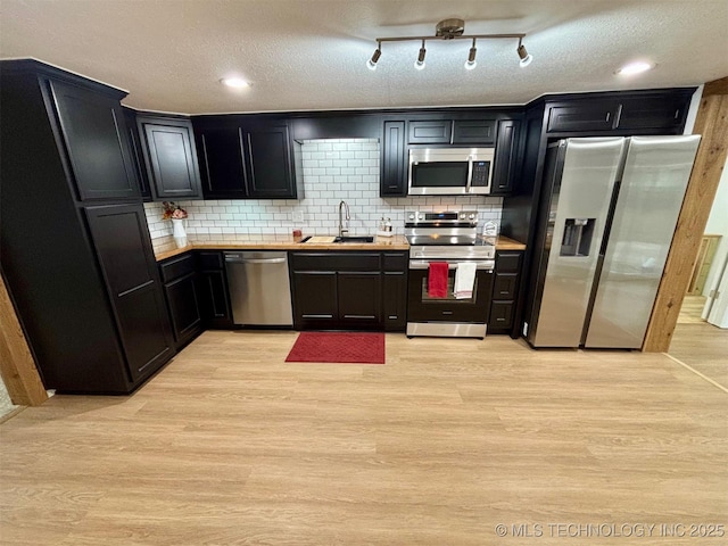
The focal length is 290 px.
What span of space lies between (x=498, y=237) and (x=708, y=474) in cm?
223

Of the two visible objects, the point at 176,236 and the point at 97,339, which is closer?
the point at 97,339

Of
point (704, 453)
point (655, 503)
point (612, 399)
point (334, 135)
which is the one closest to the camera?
point (655, 503)

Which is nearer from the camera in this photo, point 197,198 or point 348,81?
point 348,81

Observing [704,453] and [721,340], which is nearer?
[704,453]

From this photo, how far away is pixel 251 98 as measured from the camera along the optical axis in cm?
240

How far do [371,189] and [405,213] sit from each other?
0.47m

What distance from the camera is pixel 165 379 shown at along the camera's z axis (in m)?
2.39

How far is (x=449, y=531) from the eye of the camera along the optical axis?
1324mm

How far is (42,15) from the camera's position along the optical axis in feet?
3.92

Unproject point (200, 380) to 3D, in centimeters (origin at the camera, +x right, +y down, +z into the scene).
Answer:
(-133, 88, 238)

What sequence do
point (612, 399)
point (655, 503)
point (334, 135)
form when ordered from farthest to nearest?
point (334, 135)
point (612, 399)
point (655, 503)

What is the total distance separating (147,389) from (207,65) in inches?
92.1

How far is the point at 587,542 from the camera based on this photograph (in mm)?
1288

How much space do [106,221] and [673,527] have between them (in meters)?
3.54

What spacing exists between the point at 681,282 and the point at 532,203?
4.69ft

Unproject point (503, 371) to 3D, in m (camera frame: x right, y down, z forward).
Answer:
(1.19, 0.84, 2.48)

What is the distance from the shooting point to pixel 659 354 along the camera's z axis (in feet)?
8.93

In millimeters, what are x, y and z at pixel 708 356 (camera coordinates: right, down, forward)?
(3169, 770, 2686)

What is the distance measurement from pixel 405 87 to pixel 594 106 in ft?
5.19

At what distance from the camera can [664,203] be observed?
2338mm

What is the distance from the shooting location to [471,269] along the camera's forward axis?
2.79 meters

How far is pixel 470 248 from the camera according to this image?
2.77m
